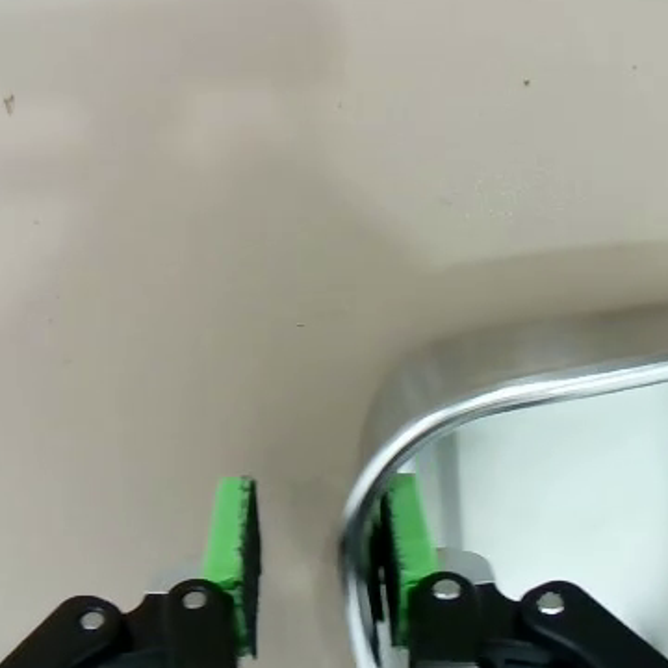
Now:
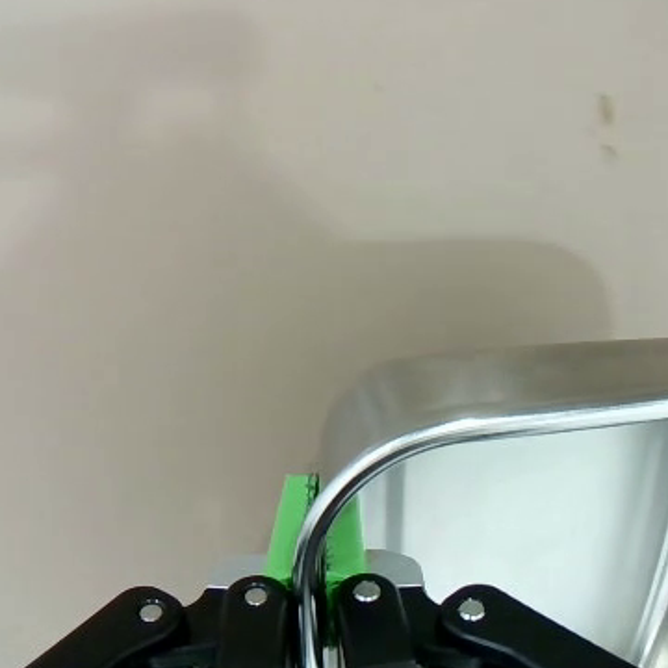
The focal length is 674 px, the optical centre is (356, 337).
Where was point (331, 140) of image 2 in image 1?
[474, 156]
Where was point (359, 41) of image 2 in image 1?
[502, 25]
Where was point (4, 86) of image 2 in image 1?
[28, 110]
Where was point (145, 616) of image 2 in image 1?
on the gripper
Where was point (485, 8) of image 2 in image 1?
out of view
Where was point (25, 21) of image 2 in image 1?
[47, 22]
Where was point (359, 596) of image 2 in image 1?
on the gripper
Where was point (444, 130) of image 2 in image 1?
[613, 138]
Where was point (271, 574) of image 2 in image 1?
on the gripper
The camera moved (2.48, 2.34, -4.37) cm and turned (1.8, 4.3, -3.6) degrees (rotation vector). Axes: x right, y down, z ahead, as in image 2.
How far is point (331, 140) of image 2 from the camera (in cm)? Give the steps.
In image 1: (474, 156)
Lens distortion: small
Corrected for the turn = (474, 156) rotated by (-1.8, -4.3, 3.6) degrees = (432, 186)
Shift in x = 432 - 331 = 101 px
Pixels from centre = 432 - 356 = 76 px
Depth = (focal length × move right - pixels from centre × move ahead) / shift = (674 × 2.48 - 76 × (-4.37)) / 101 = (1671.52 - (-332.12)) / 101 = 2003.64 / 101 = 19.8 cm
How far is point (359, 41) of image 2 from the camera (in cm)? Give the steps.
In image 1: (502, 25)
Lens distortion: too large to triangulate
Depth ≈ 18.1 cm
